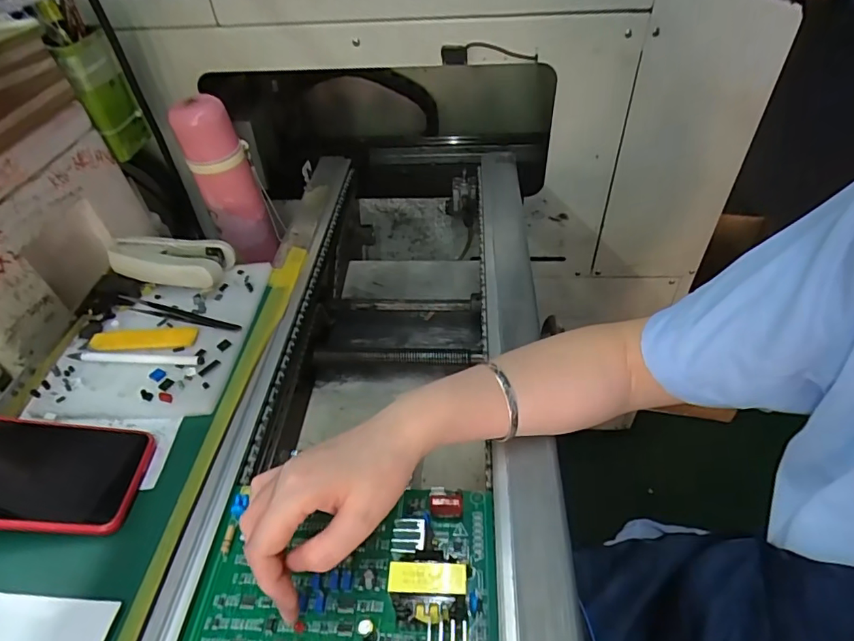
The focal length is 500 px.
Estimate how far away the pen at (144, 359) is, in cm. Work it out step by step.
Edges: (70, 355), (203, 361)
Real size parallel to the image plane ~ 11.6 cm
Size in pixels = sqrt((203 - 70)**2 + (361 - 355)**2) = 133 px
Depth = focal length * real size / size in pixels = 500 * 11.6 / 133 = 43.6 cm
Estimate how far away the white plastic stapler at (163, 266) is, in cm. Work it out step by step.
Edges: (108, 258), (234, 264)
Real size parallel to the image plane ~ 12.8 cm
Size in pixels = sqrt((234 - 108)**2 + (264 - 258)**2) = 126 px
Depth = focal length * real size / size in pixels = 500 * 12.8 / 126 = 50.8 cm
